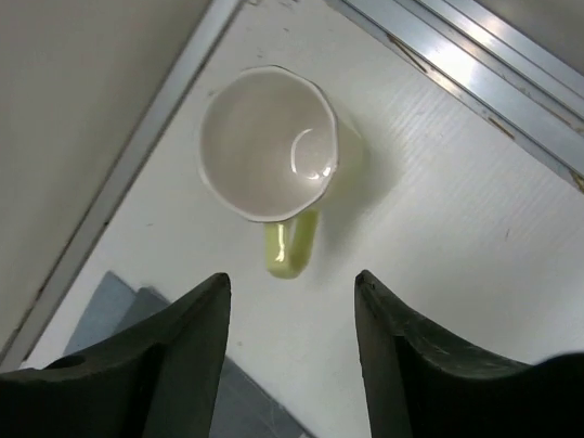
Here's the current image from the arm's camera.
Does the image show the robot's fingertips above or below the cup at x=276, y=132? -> below
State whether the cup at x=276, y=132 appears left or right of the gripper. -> left
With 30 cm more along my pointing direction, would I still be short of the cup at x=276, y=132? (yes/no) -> no
